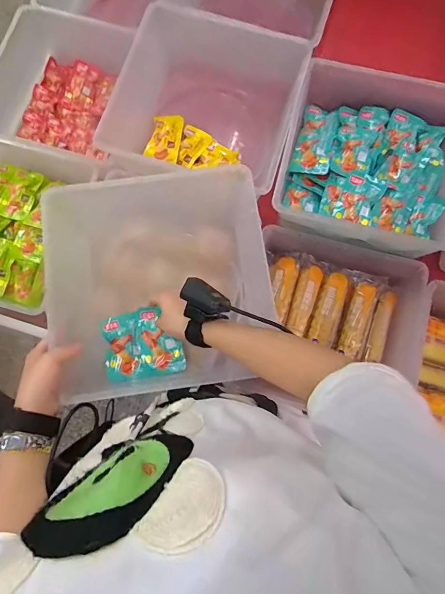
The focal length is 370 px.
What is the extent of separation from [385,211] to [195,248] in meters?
0.326

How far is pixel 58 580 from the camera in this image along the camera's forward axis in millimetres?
217

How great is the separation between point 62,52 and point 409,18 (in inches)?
29.13

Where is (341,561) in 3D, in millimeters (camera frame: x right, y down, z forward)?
(62, 137, 194)

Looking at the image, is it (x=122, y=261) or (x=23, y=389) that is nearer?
(x=23, y=389)

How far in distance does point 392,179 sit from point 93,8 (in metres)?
0.831

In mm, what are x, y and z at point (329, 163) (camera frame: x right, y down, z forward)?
(185, -233, 648)

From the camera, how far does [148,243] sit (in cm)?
64.6

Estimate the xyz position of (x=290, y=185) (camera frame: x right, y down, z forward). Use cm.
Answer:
(11.8, -19.4, 64.9)

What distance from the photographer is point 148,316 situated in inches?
23.05

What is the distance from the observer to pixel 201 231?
64.3cm

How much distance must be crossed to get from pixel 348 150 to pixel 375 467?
1.761 feet

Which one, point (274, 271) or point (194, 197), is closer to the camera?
point (194, 197)

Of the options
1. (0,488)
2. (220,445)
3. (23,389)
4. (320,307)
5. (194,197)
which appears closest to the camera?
(220,445)

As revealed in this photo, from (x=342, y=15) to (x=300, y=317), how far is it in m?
0.542

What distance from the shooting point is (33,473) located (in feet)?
1.343

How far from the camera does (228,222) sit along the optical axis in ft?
2.060

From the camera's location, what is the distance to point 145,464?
294 millimetres

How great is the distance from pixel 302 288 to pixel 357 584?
0.517 meters

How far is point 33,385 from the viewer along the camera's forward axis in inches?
17.11

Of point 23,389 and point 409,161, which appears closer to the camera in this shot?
point 23,389

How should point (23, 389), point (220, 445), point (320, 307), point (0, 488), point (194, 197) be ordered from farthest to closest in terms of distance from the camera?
point (320, 307), point (194, 197), point (23, 389), point (0, 488), point (220, 445)

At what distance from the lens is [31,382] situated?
0.435m
